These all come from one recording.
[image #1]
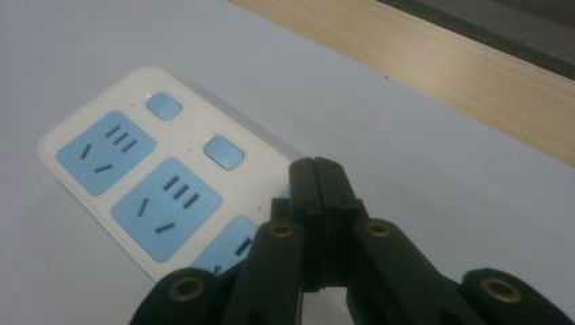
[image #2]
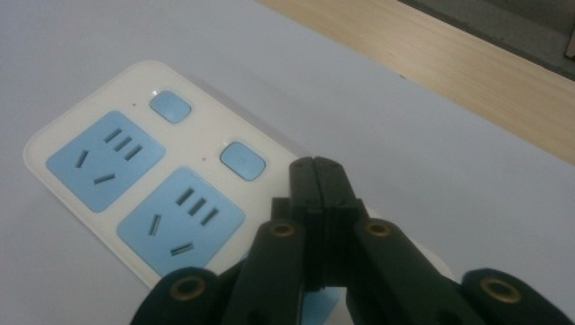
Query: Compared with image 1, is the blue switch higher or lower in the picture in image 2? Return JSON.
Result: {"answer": "lower"}
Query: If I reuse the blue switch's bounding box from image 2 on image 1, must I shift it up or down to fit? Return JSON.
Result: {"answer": "up"}
